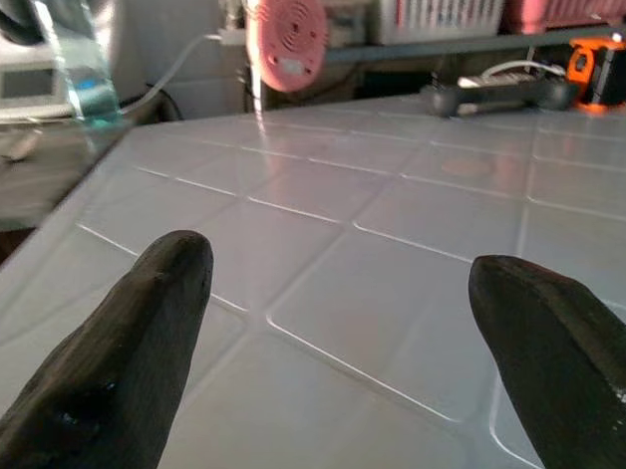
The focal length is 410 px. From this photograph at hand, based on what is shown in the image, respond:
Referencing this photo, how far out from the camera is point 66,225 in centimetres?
33.0

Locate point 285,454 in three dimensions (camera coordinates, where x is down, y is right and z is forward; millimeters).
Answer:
(75, -9, 138)

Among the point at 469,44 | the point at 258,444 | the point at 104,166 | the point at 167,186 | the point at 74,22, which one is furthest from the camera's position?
the point at 469,44

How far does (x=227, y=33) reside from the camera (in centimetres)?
72.2

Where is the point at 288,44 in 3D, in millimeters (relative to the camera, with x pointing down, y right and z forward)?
(-278, -36, 586)

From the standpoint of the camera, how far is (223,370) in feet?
0.571

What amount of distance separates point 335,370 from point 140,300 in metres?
0.118

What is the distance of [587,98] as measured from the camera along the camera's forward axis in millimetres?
541

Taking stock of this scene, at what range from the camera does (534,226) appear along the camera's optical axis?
264mm

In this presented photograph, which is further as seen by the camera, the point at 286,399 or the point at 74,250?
the point at 74,250

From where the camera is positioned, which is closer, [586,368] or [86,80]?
[586,368]

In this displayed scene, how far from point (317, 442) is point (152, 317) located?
99 mm

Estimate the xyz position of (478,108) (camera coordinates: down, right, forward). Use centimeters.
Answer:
(-17.7, 23.2, 55.7)

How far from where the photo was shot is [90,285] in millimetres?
244

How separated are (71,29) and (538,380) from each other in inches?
28.16

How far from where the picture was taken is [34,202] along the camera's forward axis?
38.4 cm

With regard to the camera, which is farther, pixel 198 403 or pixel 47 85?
pixel 47 85

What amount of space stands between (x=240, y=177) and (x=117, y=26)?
514 mm

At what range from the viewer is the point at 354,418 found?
14.9 cm

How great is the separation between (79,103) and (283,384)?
2.122 feet

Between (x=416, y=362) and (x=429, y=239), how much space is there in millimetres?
109

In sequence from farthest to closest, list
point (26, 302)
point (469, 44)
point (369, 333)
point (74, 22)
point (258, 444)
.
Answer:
point (469, 44) > point (74, 22) > point (26, 302) > point (369, 333) > point (258, 444)

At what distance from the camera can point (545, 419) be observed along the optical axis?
0.231 feet
